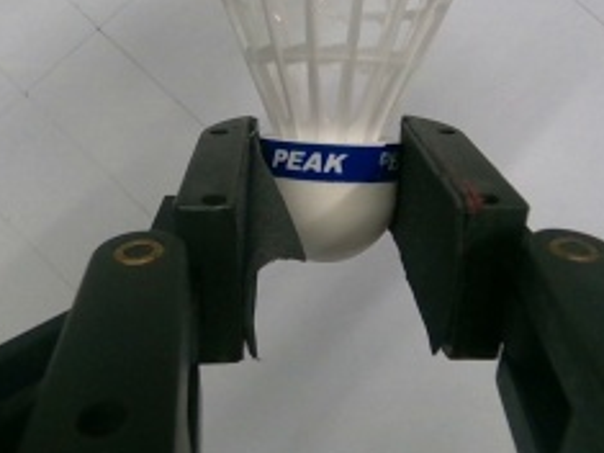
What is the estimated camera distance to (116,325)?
0.209 feet

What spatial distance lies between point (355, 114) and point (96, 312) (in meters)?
0.056

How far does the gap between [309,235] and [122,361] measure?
5.3 cm

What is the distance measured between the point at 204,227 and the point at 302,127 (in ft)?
0.100

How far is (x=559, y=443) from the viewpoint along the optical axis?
70 mm

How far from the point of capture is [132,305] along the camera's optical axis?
6.7 cm

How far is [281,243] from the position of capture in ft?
0.347

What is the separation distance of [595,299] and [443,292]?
2.4cm

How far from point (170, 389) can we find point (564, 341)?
0.147ft

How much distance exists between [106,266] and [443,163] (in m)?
0.055

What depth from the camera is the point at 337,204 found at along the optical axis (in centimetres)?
10.3

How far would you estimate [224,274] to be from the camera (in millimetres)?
83

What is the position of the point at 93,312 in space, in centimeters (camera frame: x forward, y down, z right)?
(6.6, 1.0, -2.4)

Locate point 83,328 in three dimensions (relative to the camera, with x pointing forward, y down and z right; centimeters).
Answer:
(6.3, 1.1, -2.5)

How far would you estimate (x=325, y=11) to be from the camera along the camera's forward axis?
9.1 cm

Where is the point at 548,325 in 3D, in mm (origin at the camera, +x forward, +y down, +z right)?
(70, 12, 31)

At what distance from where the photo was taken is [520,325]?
0.265 ft

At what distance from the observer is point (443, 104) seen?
267 mm
